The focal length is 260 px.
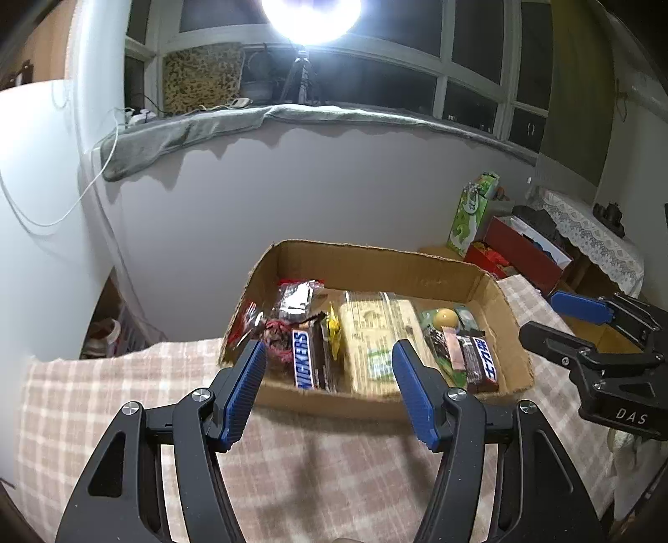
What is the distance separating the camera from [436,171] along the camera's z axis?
27.03 inches

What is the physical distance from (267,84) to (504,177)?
1.041m

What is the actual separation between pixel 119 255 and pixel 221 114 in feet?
1.461

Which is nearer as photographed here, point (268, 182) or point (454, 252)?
point (268, 182)

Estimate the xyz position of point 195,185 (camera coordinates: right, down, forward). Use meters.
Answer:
(-0.304, -0.209, 0.500)

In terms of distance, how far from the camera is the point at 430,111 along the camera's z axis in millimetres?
1287

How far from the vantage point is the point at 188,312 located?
0.698 metres

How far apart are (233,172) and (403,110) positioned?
117.9 centimetres

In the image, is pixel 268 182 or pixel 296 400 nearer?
pixel 296 400

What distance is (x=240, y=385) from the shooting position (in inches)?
3.26

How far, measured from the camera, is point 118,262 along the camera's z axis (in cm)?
52.1

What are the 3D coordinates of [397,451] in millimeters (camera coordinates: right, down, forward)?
(56, 144, 172)

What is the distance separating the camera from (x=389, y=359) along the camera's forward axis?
7.96 inches

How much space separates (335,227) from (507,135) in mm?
1879

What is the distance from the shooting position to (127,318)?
0.586m

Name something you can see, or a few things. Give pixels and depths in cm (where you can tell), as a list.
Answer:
- tripod (301, 79)
- lace cover (592, 238)
- grey blanket (175, 138): 41.0 cm
- cardboard box (375, 259): 28.6 cm

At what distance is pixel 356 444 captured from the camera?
17.7 centimetres

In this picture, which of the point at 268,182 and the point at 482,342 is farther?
the point at 268,182
